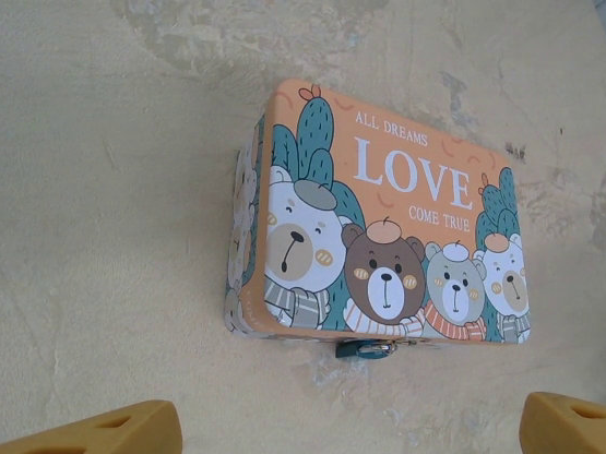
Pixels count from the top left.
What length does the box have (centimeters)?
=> About 18.3 cm.
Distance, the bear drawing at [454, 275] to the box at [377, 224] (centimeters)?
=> About 5.6 cm.
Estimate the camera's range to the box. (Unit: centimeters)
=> About 22.3 cm.
